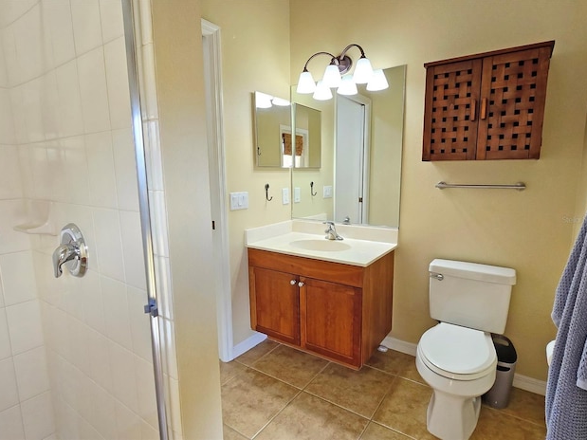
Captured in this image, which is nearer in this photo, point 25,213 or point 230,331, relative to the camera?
point 25,213

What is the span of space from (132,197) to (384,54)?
1.92m

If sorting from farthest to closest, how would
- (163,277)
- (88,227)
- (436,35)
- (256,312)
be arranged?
(256,312) > (436,35) > (88,227) > (163,277)

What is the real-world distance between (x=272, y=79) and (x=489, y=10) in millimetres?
1353

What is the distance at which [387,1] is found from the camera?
2.04 metres

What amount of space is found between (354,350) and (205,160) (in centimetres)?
151

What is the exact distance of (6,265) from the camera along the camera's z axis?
1269 millimetres

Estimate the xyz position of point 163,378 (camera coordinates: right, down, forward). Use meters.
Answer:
(-0.35, 0.43, 0.88)

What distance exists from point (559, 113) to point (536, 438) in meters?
1.62

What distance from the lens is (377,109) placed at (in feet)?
7.14

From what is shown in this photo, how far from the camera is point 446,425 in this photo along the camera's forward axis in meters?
1.57

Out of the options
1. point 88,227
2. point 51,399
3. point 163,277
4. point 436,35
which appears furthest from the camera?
point 436,35

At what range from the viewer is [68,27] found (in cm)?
92

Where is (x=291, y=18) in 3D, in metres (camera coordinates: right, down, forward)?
(-0.01, -1.51, 2.42)

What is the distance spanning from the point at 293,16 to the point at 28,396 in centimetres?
273

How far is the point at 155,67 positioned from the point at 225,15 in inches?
59.5

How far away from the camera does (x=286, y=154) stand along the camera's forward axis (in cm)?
247

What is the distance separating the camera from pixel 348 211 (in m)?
2.40

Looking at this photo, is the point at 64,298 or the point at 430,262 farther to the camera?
the point at 430,262

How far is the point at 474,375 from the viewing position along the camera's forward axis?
4.72 ft

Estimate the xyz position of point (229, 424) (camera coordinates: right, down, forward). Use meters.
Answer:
(-0.34, 1.06, 1.69)

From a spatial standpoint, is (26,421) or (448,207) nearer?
(26,421)

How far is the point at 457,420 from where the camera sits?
5.08 ft
